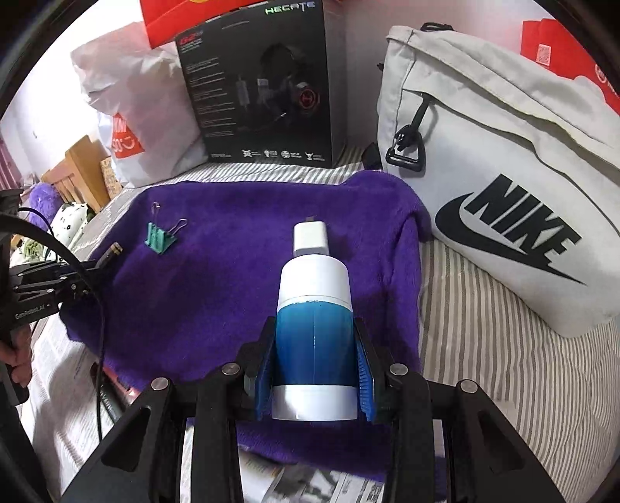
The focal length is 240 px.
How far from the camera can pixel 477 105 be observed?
0.12m

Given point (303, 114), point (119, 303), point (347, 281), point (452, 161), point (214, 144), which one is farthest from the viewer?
point (214, 144)

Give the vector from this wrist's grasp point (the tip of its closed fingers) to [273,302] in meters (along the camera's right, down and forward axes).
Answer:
(-0.033, -0.006, 0.049)

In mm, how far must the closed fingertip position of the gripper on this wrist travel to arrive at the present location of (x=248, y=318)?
67

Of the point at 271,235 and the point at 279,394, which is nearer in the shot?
the point at 279,394

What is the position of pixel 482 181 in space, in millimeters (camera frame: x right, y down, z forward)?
(121, -59, 134)

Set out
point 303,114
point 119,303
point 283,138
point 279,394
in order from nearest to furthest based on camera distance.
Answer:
point 279,394
point 119,303
point 303,114
point 283,138

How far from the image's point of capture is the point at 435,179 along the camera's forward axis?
6.47 inches

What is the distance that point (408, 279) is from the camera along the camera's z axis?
0.15 metres

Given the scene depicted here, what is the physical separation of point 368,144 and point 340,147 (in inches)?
2.14

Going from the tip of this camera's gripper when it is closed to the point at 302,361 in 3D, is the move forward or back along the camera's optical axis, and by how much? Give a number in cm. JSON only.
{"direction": "back", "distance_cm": 4.4}

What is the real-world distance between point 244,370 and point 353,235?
6.22 inches

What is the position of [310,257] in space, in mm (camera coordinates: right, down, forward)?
(-2, -3, 115)

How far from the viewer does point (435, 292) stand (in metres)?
0.18

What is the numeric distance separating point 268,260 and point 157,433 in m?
0.17

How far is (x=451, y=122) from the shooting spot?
13.3cm

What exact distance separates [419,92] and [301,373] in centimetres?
20.5

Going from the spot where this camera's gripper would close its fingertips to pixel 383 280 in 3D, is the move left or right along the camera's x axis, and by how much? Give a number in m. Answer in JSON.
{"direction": "right", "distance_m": 0.052}

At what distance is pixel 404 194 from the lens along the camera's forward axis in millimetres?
183

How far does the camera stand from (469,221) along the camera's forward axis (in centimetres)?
15.8

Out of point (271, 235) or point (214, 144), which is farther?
point (214, 144)

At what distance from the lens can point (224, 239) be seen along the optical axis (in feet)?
0.74

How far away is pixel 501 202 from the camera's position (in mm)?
128

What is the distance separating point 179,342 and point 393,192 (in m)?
0.22

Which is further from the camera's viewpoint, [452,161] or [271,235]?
[271,235]

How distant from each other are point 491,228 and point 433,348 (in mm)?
100

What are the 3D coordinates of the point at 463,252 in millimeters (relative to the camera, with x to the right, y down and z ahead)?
(131, -9, 182)
